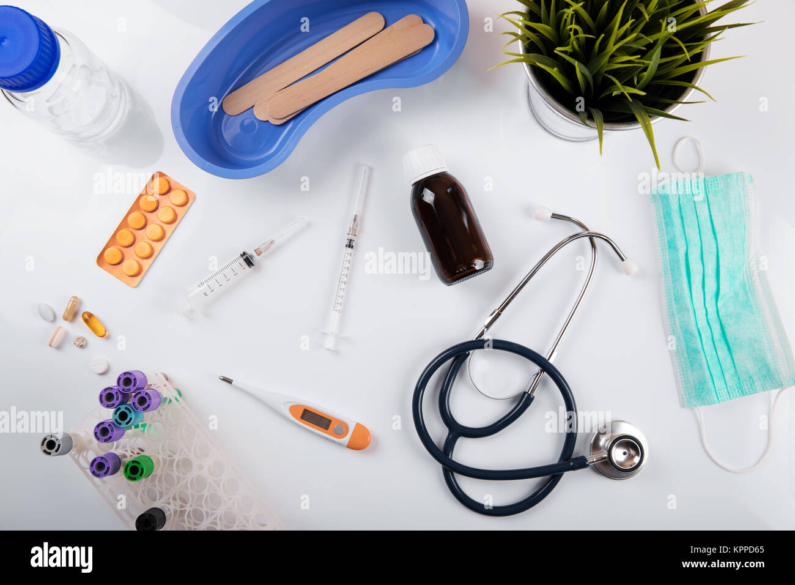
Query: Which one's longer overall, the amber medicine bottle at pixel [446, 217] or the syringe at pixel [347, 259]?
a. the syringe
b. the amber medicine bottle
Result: a
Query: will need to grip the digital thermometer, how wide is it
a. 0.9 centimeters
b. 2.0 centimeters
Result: b
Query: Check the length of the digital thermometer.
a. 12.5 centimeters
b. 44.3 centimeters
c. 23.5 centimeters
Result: a
